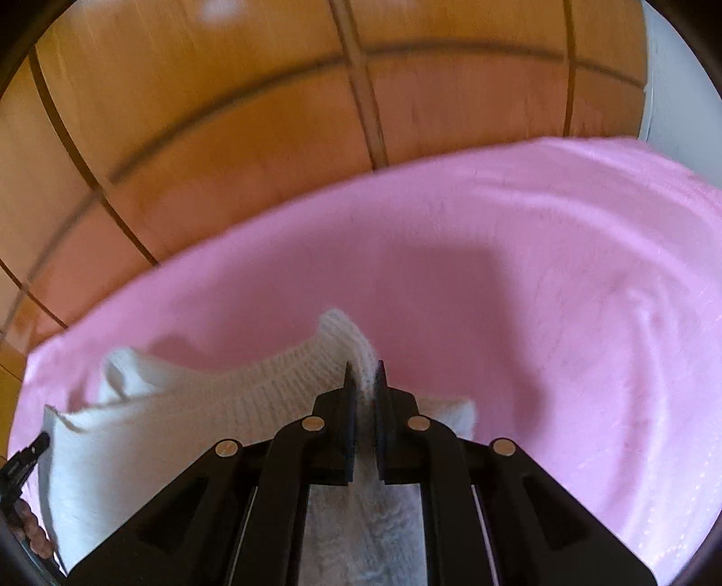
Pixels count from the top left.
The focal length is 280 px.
Operator: From this vantage point, how far off is the point at <167, 235>?
a. 113 centimeters
b. 36 centimeters
c. 20 centimeters
d. 64 centimeters
Robot: b
Operator: Estimate how far from the lens the point at <365, 89> is.
a. 14 centimeters
b. 7 centimeters
c. 27 centimeters
Robot: c
Operator: Find the distance between the point at <341, 463> and the camera.
a. 7 centimeters
b. 2 centimeters
c. 3 centimeters
d. 5 centimeters
Robot: a
Operator: From this vantage point, how far off is the point at <326, 92>?
a. 27 centimeters
b. 7 centimeters
c. 3 centimeters
d. 14 centimeters
Robot: a
Operator: Estimate how far the point at <148, 377> lies from the point at <257, 151> in the physical scene.
a. 60 centimeters
b. 15 centimeters
c. 7 centimeters
d. 30 centimeters
Robot: d
Operator: what is distance of the point at <257, 151> to the camera
a. 51 centimeters
b. 31 centimeters
c. 19 centimeters
d. 11 centimeters
Robot: b
Operator: Is the point at <148, 377> in excess of 40 centimeters from the lens?
a. No
b. Yes
Robot: a
Operator: Report the depth value at the point at <288, 106>.
a. 40 centimeters
b. 27 centimeters
Robot: b
